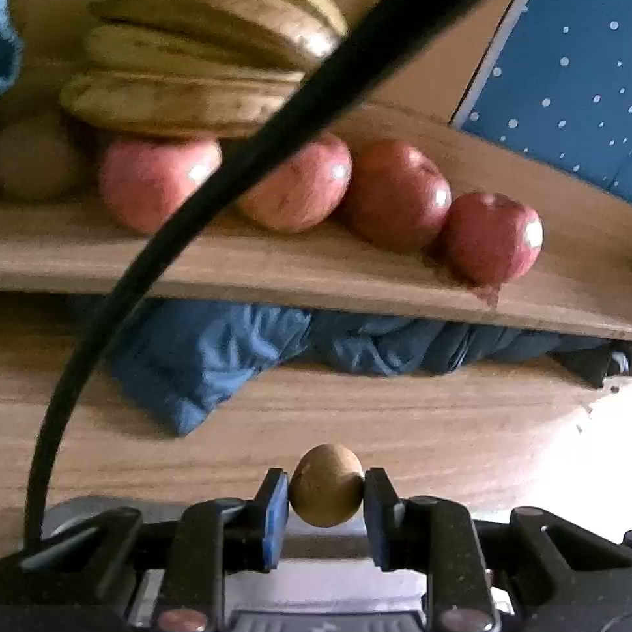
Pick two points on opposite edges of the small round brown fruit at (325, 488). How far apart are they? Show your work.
Actual span ≈ 2.7 cm
Opposite edges: (323, 528), (329, 444)
Apparent span = sqrt((329 - 323)^2 + (528 - 444)^2) = 84 px
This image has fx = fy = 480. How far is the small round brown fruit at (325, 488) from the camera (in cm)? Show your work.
Depth = focal length * actual span / apparent span = 480 * 2.7 / 84 = 15.4 cm
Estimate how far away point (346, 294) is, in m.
0.261
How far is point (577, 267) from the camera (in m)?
0.397
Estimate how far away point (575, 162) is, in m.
0.358
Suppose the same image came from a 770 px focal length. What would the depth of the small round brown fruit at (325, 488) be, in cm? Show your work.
Depth = focal length * actual span / apparent span = 770 * 2.7 / 84 = 24.8 cm
